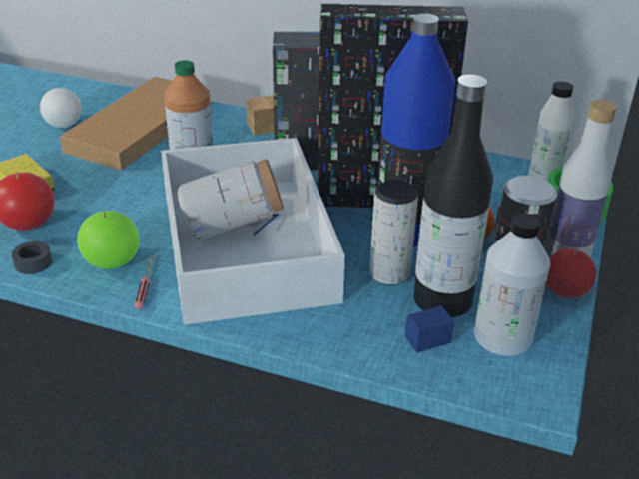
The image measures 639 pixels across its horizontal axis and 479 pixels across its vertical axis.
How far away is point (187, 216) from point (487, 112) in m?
0.661

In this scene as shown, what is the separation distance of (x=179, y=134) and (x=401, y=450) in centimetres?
80.2

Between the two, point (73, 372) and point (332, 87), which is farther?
point (73, 372)

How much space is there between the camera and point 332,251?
1.023 meters

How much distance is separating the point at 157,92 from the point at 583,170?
2.525 ft

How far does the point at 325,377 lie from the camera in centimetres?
93.8

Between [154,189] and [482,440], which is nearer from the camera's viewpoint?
[154,189]

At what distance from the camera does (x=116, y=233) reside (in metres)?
1.036

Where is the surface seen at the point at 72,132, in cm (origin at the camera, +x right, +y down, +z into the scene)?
(-39.9, -17.4, 131.4)

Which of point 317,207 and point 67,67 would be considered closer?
point 317,207

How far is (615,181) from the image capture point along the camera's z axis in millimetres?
2498

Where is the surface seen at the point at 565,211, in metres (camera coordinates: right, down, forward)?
(0.316, -0.037, 1.044)

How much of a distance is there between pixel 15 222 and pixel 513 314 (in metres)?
0.670

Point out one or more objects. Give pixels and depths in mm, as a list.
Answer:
- block (260, 114): 1360 mm
- bottle (512, 289): 899 mm

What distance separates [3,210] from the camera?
1.099 m

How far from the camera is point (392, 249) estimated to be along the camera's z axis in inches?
40.13

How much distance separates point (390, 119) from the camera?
1032 mm

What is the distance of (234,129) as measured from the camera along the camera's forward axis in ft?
4.581
